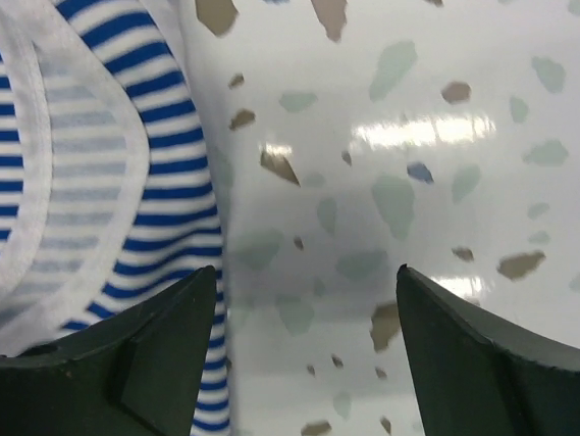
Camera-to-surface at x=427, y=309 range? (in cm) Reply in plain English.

Close to 10.9cm.

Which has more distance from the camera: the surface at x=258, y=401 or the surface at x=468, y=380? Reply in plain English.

Probably the surface at x=258, y=401.

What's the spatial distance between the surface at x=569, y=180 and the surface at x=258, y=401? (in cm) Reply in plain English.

Looks like 15.8cm.

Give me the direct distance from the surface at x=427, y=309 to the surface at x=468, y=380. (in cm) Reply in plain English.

That's roughly 2.9cm.

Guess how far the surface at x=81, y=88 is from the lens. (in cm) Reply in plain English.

15.3cm.

